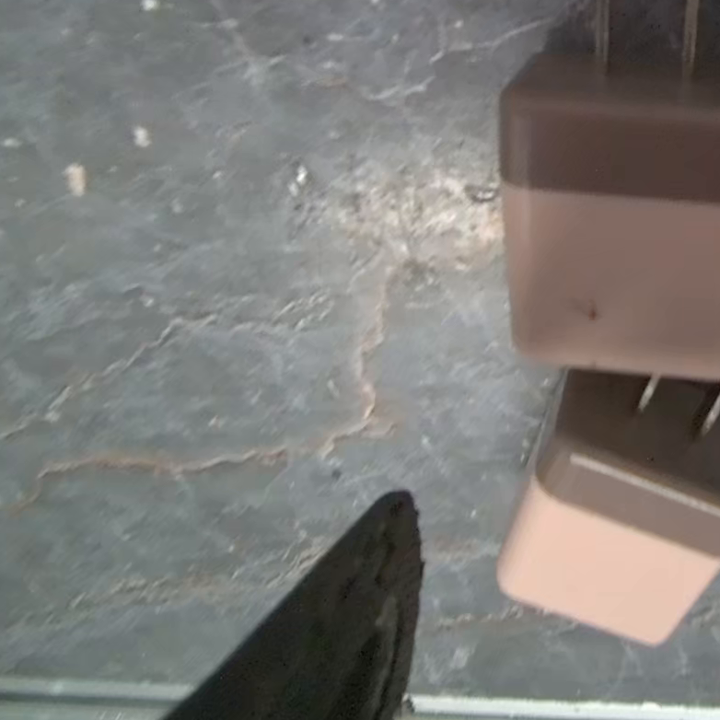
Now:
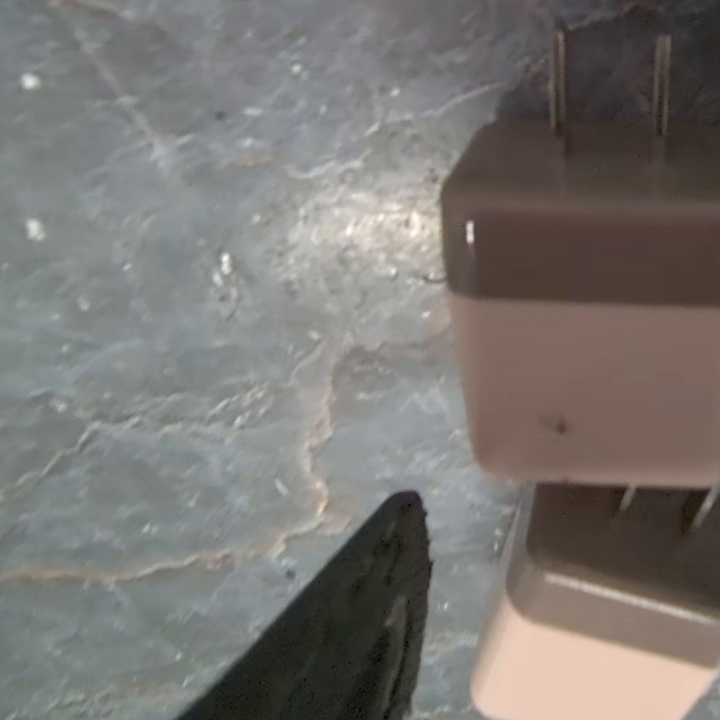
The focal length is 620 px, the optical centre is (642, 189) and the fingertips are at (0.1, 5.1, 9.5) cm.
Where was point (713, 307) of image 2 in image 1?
out of view
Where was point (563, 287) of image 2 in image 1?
[600, 182]
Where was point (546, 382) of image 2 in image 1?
[583, 269]
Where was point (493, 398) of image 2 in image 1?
[535, 283]
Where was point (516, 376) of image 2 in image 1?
[557, 262]
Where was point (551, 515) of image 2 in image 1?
[579, 400]
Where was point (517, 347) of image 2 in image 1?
[560, 235]
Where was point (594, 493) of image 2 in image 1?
[618, 384]
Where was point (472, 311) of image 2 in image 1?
[523, 201]
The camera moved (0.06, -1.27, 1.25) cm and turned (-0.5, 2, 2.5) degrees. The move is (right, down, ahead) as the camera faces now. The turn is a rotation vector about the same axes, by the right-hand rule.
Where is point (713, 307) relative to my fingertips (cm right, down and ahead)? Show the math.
Same point in image 1: out of view, so can't triangulate
Depth ≈ 7.6 cm
Right of the camera = (x - centre x) · depth / focal length = (713 - 642) · 7.6 / 620 = 0.9 cm
Down from the camera = (y - centre y) · depth / focal length = (307 - 189) · 7.6 / 620 = 1.4 cm
Offset = (right, down, depth) - fingertips = (0.9, 1.4, 7.6) - (0.1, 5.1, 9.5) = (0.8, -3.7, -1.9) cm
Between the fingers? no
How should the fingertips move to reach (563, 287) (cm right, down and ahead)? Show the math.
Same point in image 1: (600, 182)
Lens distortion: small
With the camera's turn undone = (600, 182) rotated by (0.5, -2, -2.5) degrees = (578, 179)
Shift in y = 179 - 287 = -108 px
Pixels from centre = 179 - 189 = -10 px
Depth = (focal length · move down - pixels from centre · move ahead) / shift = (620 · (-1.27) - (-10) · 1.25) / (-108) = (-787.4 - (-12.5)) / (-108) = -774.9 / (-108) = 7.2 cm
Right of the camera = (x - centre x) · depth / focal length = (563 - 642) · 7.2 / 620 = -0.9 cm
Down from the camera = (y - centre y) · depth / focal length = (287 - 189) · 7.2 / 620 = 1.1 cm
Offset = (right, down, depth) - fingertips = (-0.9, 1.1, 7.2) - (0.1, 5.1, 9.5) = (-1.0, -4.0, -2.3) cm
Between the fingers? no
